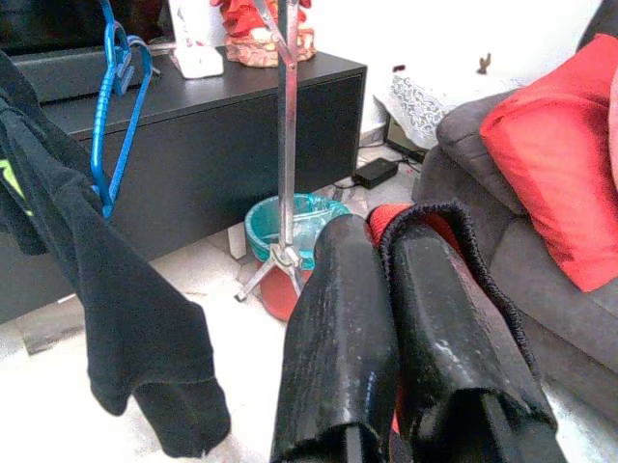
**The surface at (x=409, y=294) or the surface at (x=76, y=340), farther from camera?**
the surface at (x=76, y=340)

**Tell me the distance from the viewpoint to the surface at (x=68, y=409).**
788 mm

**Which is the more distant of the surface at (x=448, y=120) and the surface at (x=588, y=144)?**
the surface at (x=448, y=120)

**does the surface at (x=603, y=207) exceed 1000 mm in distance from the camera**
no

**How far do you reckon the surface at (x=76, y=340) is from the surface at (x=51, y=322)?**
92 mm

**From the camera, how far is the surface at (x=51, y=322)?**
942 mm

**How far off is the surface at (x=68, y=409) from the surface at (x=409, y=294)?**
965 mm

